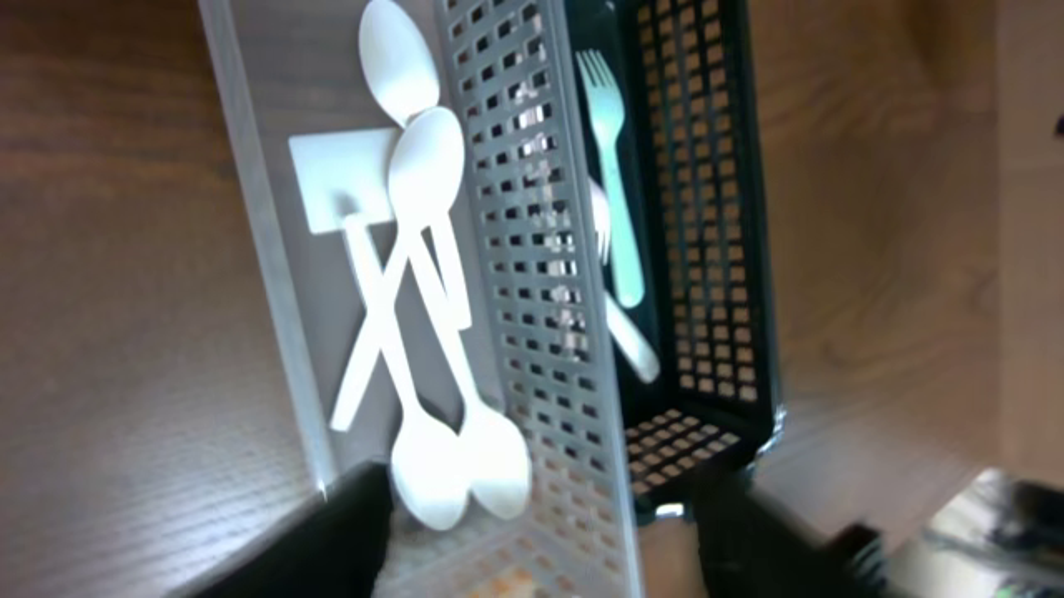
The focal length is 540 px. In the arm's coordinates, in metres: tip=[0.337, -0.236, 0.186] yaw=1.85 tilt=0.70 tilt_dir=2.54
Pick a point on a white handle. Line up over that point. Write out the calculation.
White handle: pixel (634, 343)
Spot straight below the gripper: (310, 357)
Gap right in the image ≈ 0.193 m
Gap up in the image ≈ 0.000 m
Image right, in the arm's axes = (cos(yaw), sin(yaw)) = (cos(1.85), sin(1.85)) = (-0.276, 0.961)
Image up, in the arm's axes = (-sin(yaw), cos(yaw)) = (-0.961, -0.276)
Move = gap right * image right + gap up * image up = 0.193 * (-0.276, 0.961) + 0.000 * (-0.961, -0.276) = (-0.053, 0.185) m
Target = tip + move = (0.337, -0.236) + (-0.053, 0.185) = (0.284, -0.051) m
Length of the move = sqrt((-0.053)^2 + 0.185^2) = 0.192 m
Lined up before the move (within 0.02 m)? 0.192 >= 0.02, so no
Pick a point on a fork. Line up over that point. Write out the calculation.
Fork: pixel (596, 75)
Spot straight below the gripper: (310, 357)
Gap right in the image ≈ 0.157 m
Gap up in the image ≈ 0.162 m
Image right, in the arm's axes = (cos(yaw), sin(yaw)) = (cos(1.85), sin(1.85)) = (-0.276, 0.961)
Image up, in the arm's axes = (-sin(yaw), cos(yaw)) = (-0.961, -0.276)
Move = gap right * image right + gap up * image up = 0.157 * (-0.276, 0.961) + 0.162 * (-0.961, -0.276) = (-0.199, 0.106) m
Target = tip + move = (0.337, -0.236) + (-0.199, 0.106) = (0.138, -0.130) m
Length of the move = sqrt((-0.199)^2 + 0.106^2) = 0.225 m
Lined up before the move (within 0.02 m)? 0.225 >= 0.02, so no
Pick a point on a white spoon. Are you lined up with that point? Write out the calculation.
White spoon: pixel (423, 168)
Spot straight below the gripper: (310, 357)
Gap right in the image ≈ 0.051 m
Gap up in the image ≈ 0.094 m
Image right, in the arm's axes = (cos(yaw), sin(yaw)) = (cos(1.85), sin(1.85)) = (-0.276, 0.961)
Image up, in the arm's axes = (-sin(yaw), cos(yaw)) = (-0.961, -0.276)
Move = gap right * image right + gap up * image up = 0.051 * (-0.276, 0.961) + 0.094 * (-0.961, -0.276) = (-0.104, 0.023) m
Target = tip + move = (0.337, -0.236) + (-0.104, 0.023) = (0.233, -0.213) m
Length of the move = sqrt((-0.104)^2 + 0.023^2) = 0.107 m
Lined up (within 0.02 m)? 0.107 >= 0.02, so no
